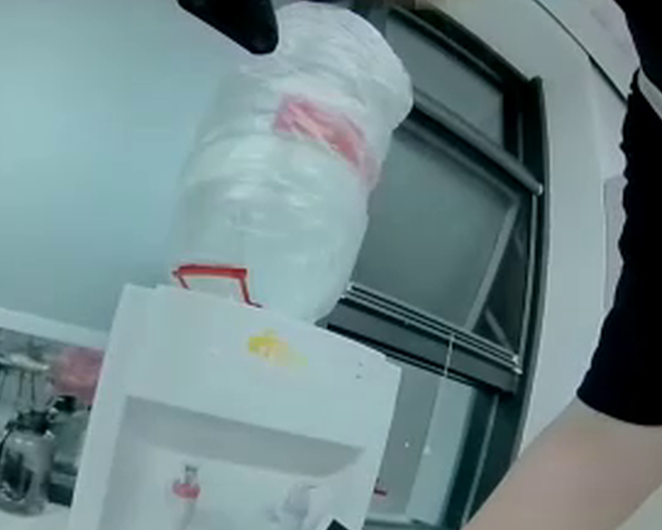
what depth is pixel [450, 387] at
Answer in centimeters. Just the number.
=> 148
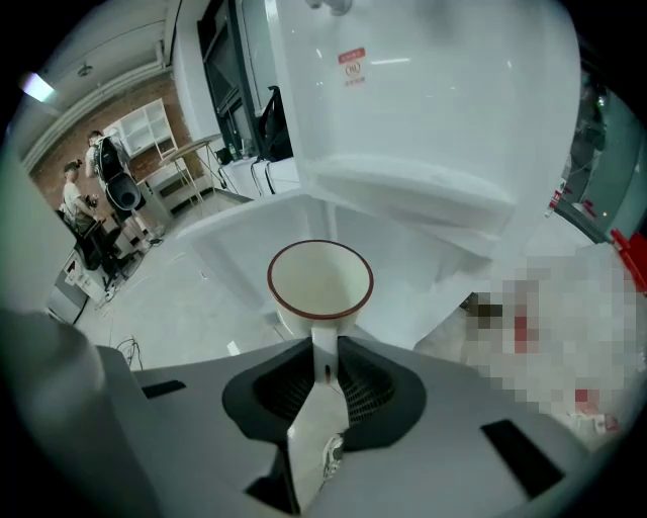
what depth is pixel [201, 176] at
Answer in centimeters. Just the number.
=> 234
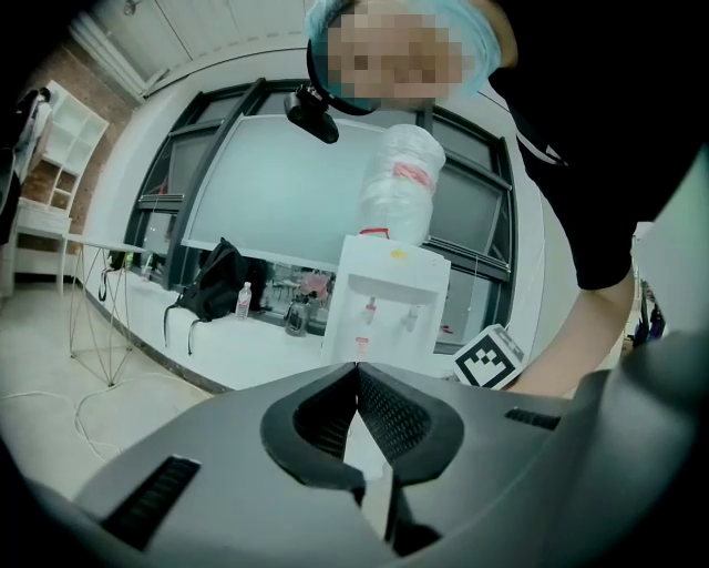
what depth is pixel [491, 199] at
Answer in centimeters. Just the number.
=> 130
